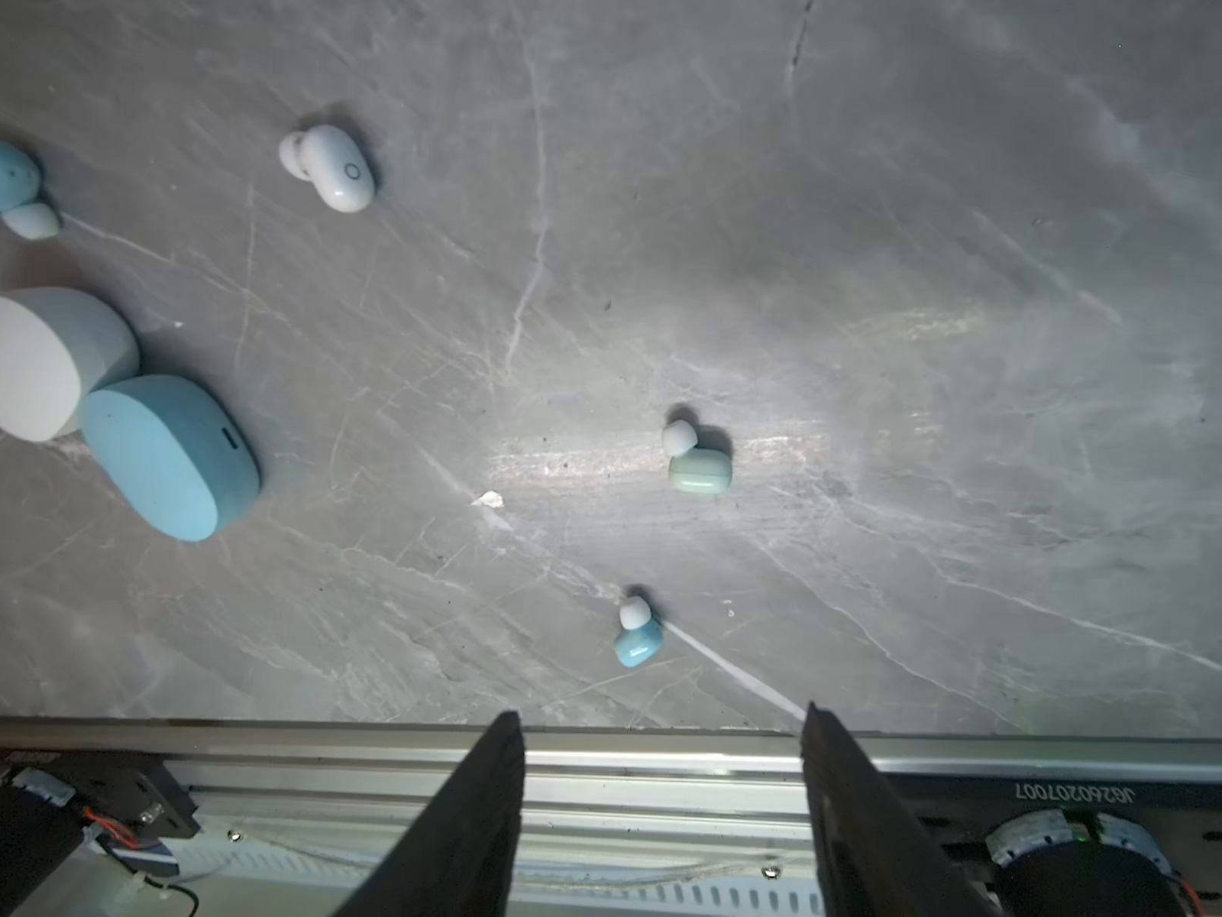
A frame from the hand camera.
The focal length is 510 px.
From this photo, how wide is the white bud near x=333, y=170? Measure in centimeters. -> Close to 1.7 centimeters.
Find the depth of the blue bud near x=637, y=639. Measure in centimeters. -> 20.6 centimeters from the camera.
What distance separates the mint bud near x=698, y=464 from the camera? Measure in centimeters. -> Its depth is about 17.0 centimeters.
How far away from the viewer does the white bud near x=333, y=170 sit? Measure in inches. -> Its depth is about 5.8 inches.
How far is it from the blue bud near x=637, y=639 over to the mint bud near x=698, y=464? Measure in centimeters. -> Close to 7.9 centimeters.
